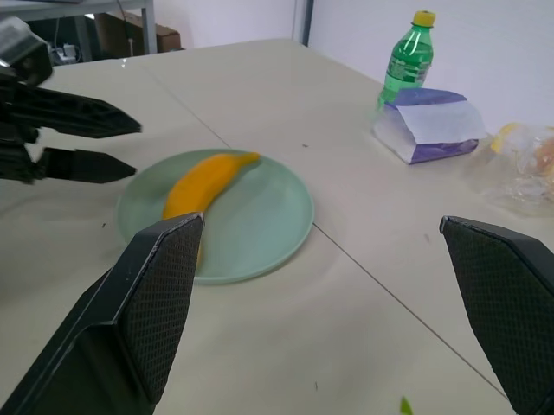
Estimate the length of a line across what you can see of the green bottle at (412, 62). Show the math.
True size ≈ 5.9 cm
Edge pixels: (391, 56), (429, 67)
Size in pixels = sqrt((429 - 391)^2 + (67 - 56)^2) = 40 px
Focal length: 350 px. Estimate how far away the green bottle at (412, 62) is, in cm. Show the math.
Distance = focal length * true size / size in pixels = 350 * 5.9 / 40 = 51.6 cm
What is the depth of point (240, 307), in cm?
28.3
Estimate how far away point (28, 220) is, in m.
0.335
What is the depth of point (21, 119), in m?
0.247
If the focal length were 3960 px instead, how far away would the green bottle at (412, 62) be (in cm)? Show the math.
Distance = focal length * true size / size in pixels = 3960 * 5.9 / 40 = 584.1 cm
